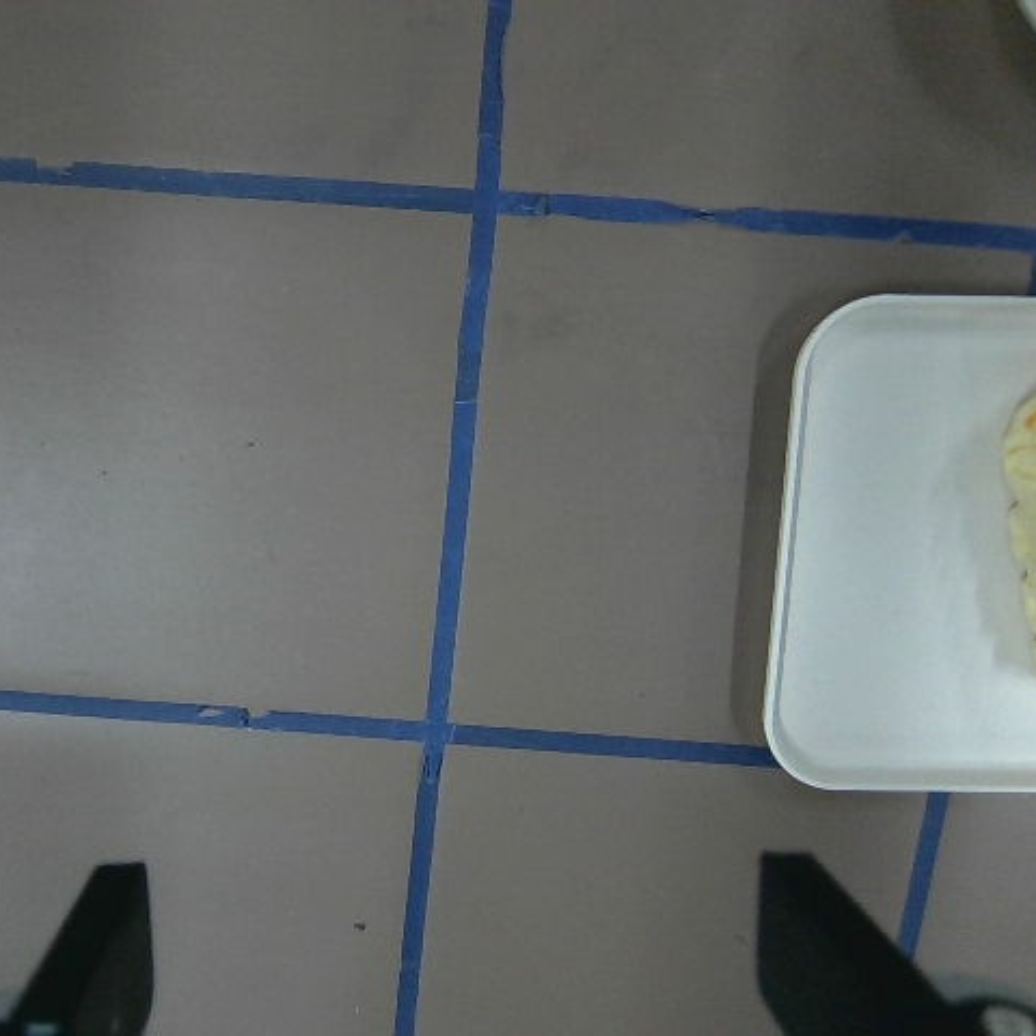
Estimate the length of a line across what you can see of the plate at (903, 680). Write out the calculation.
Physical size ≈ 22.3 cm
Edge pixels: (911, 296), (911, 788)
Apparent size = 788 - 296 = 492 px
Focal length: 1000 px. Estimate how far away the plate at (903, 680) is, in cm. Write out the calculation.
Distance from the camera = focal length * physical size / apparent size = 1000 * 22.3 / 492 = 45.3 cm
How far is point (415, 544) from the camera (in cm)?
45.1
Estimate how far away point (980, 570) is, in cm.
44.6
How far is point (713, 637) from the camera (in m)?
0.46
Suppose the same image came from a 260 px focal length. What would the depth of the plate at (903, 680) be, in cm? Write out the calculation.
Distance from the camera = focal length * physical size / apparent size = 260 * 22.3 / 492 = 11.8 cm
